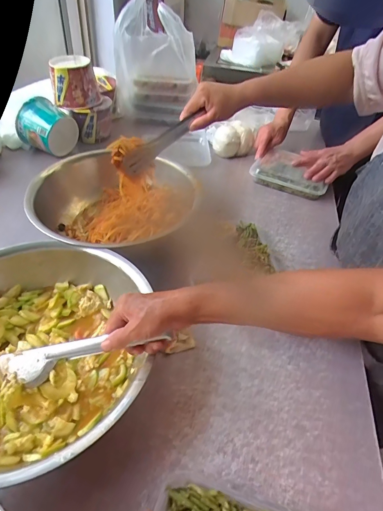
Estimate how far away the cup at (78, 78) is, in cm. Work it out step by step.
Edges: (73, 54), (73, 109)
Real size ~ 16.8 cm
Size in the image = 109 - 54 = 55 px
Focal length ~ 330 px
Depth = focal length * real size / size in the image = 330 * 16.8 / 55 = 100.8 cm
